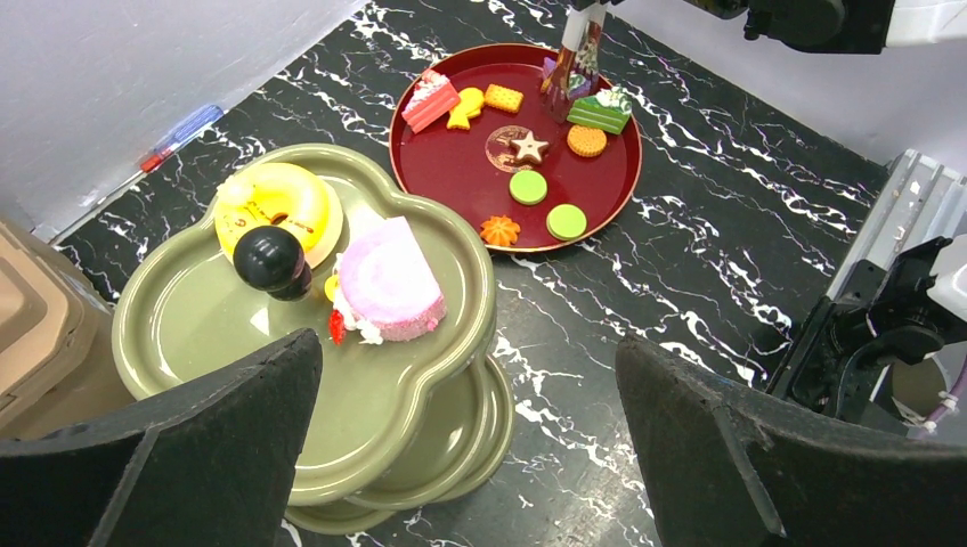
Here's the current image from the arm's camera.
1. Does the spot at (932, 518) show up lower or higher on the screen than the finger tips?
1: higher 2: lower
2
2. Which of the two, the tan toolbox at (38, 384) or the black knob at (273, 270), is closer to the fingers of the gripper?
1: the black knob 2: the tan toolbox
1
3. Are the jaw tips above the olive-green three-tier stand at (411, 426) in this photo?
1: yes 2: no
1
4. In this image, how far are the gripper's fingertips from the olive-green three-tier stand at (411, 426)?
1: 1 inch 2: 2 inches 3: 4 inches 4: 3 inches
3
